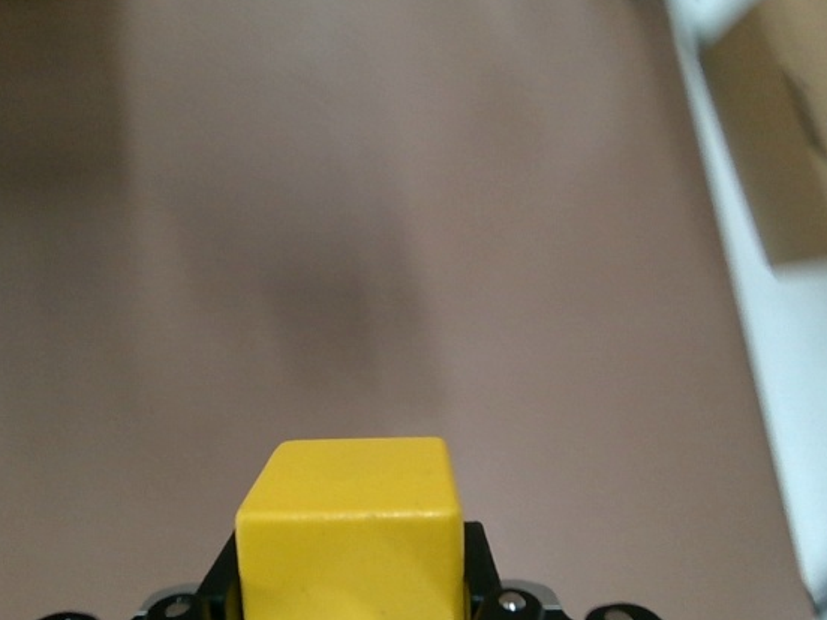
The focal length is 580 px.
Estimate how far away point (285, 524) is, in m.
0.123
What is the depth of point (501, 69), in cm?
37.9
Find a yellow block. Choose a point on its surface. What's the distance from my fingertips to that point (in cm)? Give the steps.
Where the fingertips would meet: pixel (359, 550), depth ≈ 16.4 cm
Yellow block: pixel (349, 524), depth ≈ 12.3 cm
Ahead = object depth - fingertip depth = 12.3 - 16.4 = -4.1 cm
Right of the fingertips ≈ 0.1 cm
Down from the fingertips ≈ -2.0 cm
Distance = sqrt(ahead^2 + right^2 + down^2) = sqrt((-4.1)^2 + 0.1^2 + (-2.0)^2) = 4.6 cm
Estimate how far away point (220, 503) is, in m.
0.350
